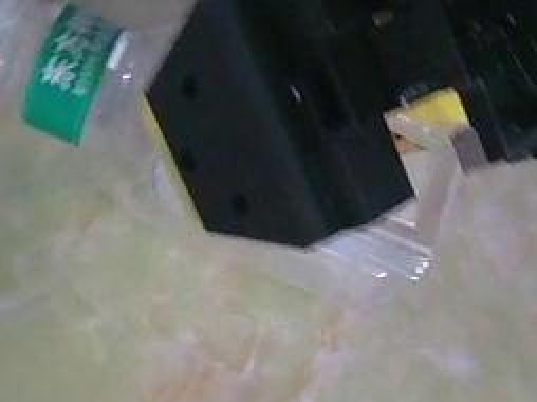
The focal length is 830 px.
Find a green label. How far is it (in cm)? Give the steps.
Location: (81, 43)
Edges: (46, 131), (91, 14)
Apparent size = √((91 − 46)² + (131 − 14)²) = 125 px
True size ≈ 3.6 cm
Distance from the camera = focal length × true size / apparent size = 830 × 3.6 / 125 = 23.9 cm
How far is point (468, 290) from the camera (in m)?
0.34
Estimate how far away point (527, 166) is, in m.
0.39
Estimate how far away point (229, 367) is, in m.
0.28
